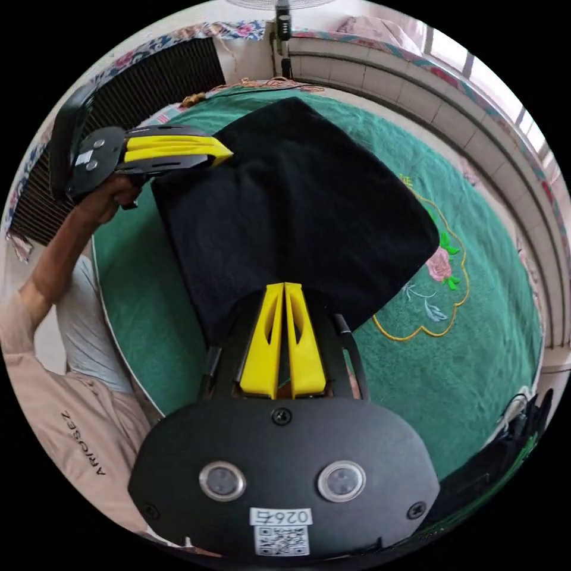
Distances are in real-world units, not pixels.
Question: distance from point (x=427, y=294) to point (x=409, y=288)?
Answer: roughly 0.070m

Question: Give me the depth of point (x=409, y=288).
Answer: roughly 0.400m

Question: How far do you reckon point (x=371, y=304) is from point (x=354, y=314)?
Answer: roughly 0.051m

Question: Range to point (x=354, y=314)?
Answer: roughly 0.368m

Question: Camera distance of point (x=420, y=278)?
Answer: roughly 0.403m

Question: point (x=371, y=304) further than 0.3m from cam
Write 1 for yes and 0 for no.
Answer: 1

